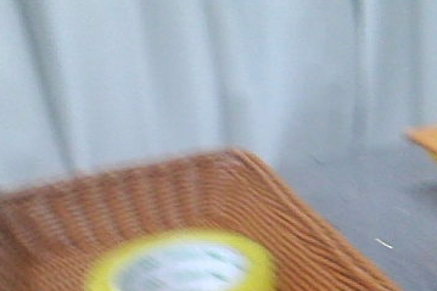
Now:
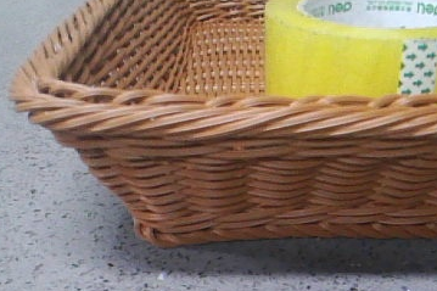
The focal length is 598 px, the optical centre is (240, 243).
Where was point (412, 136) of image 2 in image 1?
out of view
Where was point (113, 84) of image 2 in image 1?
out of view
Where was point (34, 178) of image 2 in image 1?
out of view
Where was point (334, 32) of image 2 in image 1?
out of view
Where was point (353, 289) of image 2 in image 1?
out of view
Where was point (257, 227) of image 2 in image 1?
out of view
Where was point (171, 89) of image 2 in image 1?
out of view
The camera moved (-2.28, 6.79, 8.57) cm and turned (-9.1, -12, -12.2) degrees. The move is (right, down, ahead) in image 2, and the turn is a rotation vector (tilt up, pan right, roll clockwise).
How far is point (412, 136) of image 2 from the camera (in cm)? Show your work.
Match in image 1: out of view, so can't triangulate
Depth ~ 17.4 cm
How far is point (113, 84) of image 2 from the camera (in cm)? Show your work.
Match in image 1: out of view, so can't triangulate
Depth ~ 26.3 cm
